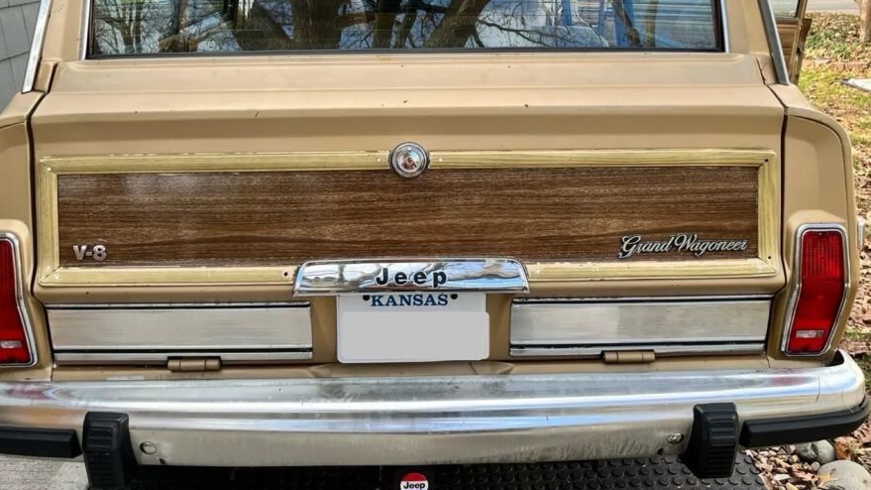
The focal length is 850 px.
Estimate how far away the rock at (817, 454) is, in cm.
316.0
